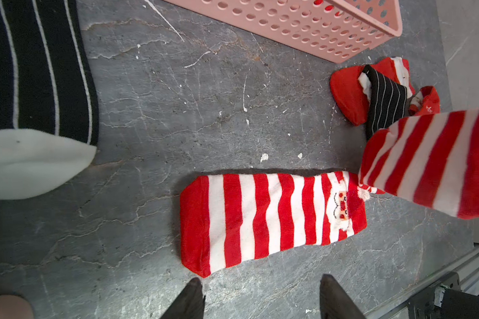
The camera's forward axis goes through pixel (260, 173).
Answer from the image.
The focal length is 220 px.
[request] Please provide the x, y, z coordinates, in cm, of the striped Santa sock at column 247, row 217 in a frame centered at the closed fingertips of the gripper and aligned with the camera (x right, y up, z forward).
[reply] (-1.3, 0.7, 10.9)
